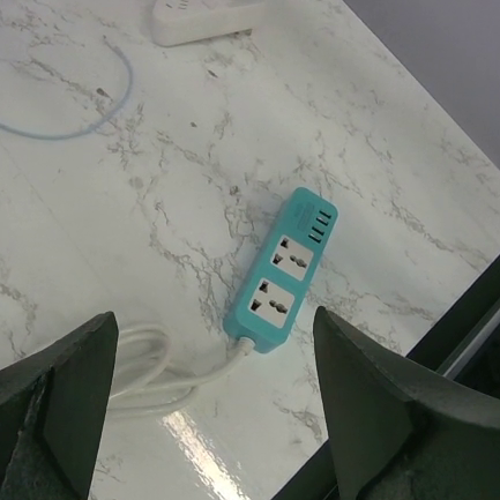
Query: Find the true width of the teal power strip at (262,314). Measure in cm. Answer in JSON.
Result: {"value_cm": 5.2}
